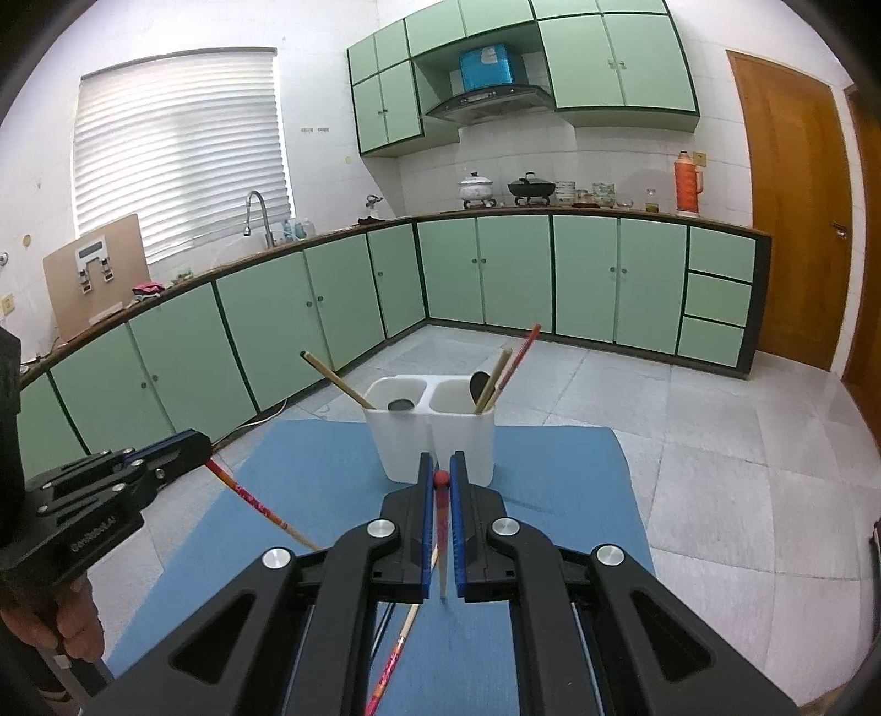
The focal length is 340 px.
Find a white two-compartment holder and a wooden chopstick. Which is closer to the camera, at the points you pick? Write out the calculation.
White two-compartment holder: at (441, 426), depth ~ 35.8 cm
Wooden chopstick: at (307, 356), depth ~ 31.6 cm
Comparison: 31.6 < 35.8
Closer: wooden chopstick
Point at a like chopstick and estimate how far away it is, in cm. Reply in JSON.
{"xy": [488, 406], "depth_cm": 34.6}
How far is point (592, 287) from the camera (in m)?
1.643
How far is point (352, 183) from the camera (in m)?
2.236
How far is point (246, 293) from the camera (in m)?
1.332
